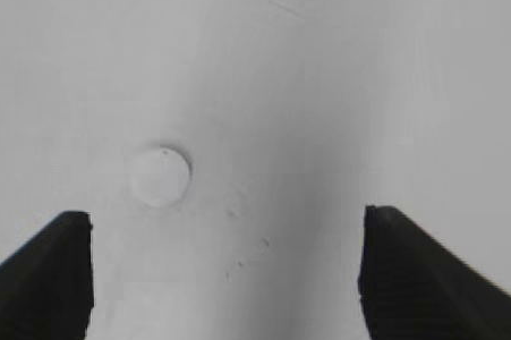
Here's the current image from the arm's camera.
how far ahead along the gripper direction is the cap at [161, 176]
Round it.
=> 9 inches
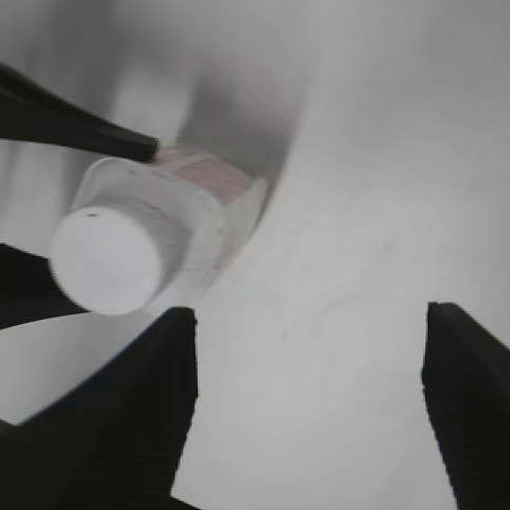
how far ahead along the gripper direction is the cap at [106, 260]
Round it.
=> 2 inches
